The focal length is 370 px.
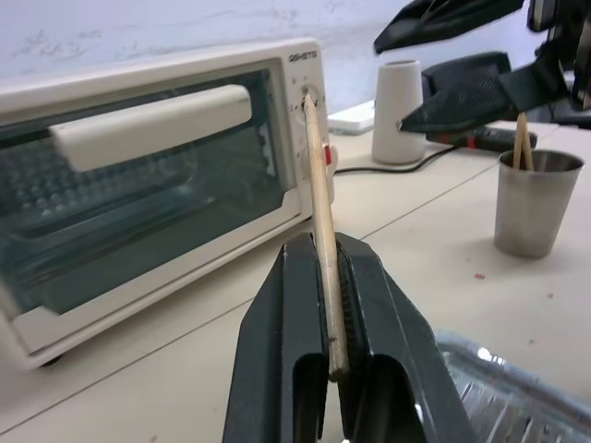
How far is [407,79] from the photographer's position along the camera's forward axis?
19.29 inches

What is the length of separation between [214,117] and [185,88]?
32 mm

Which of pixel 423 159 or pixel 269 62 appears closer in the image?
pixel 269 62

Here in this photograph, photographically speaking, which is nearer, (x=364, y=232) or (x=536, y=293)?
(x=536, y=293)

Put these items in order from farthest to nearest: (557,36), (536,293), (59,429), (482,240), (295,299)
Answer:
(482,240) > (536,293) > (59,429) > (557,36) > (295,299)

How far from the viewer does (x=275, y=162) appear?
1.104 feet

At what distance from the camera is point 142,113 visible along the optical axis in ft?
0.686

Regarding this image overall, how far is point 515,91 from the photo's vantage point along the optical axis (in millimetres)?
167

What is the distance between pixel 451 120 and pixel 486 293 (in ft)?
0.588

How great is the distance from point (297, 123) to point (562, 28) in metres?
0.207

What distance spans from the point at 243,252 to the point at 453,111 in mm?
223

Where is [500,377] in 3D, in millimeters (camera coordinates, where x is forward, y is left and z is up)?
(219, -128, -93)

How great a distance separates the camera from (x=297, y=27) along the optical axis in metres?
0.688

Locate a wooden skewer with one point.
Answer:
(318, 166)

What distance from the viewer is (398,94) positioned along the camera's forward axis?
0.500m

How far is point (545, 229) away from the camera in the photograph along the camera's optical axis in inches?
12.07

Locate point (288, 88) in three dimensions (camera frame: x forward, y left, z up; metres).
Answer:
(0.309, 0.004, 0.118)

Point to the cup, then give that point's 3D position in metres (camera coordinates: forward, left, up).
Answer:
(529,202), at (0.296, -0.197, 0.019)

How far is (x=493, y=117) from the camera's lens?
0.558 feet
